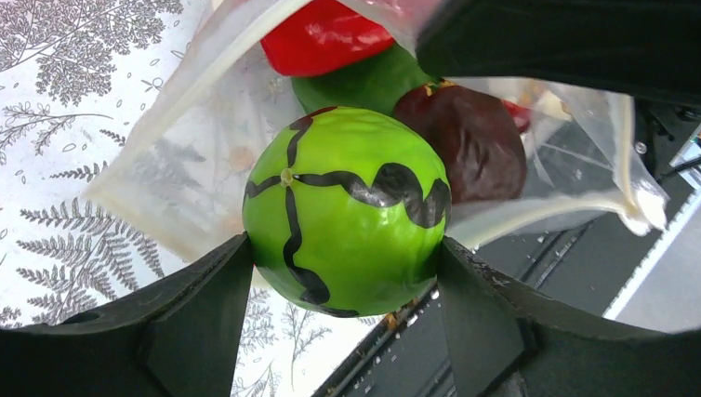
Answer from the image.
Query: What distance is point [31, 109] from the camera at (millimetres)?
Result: Roughly 263 millimetres.
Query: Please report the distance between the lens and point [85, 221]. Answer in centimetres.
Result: Roughly 26.3 centimetres.
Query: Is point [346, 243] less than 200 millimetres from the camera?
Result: Yes.
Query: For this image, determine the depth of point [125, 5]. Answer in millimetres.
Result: Roughly 280 millimetres.
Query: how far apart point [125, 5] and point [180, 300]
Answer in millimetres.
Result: Roughly 280 millimetres.
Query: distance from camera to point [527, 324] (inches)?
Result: Roughly 2.8 inches.
